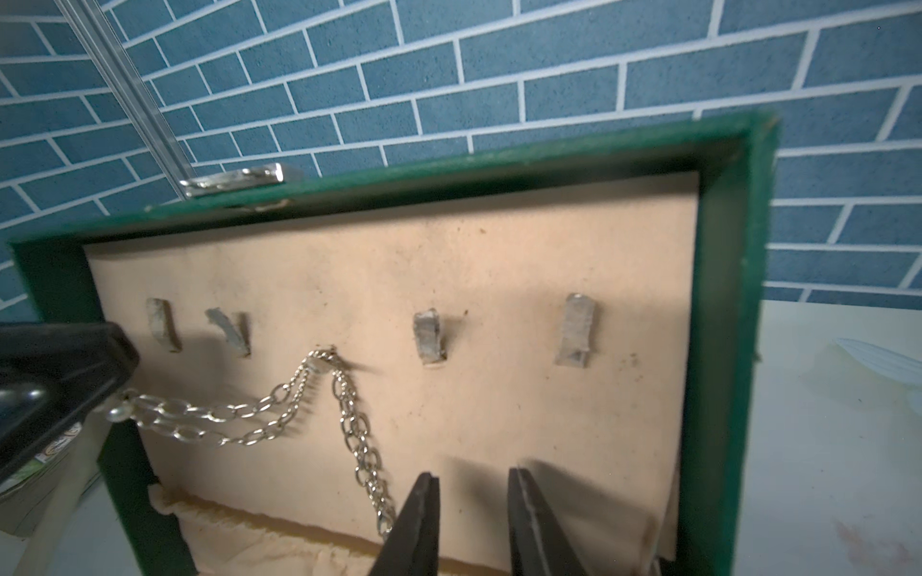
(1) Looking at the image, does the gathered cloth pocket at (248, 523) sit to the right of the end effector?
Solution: no
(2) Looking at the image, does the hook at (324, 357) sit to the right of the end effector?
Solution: no
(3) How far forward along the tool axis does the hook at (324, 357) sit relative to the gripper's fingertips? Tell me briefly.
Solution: Roughly 3.0 cm.
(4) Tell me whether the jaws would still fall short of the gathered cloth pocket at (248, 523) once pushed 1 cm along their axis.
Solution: yes
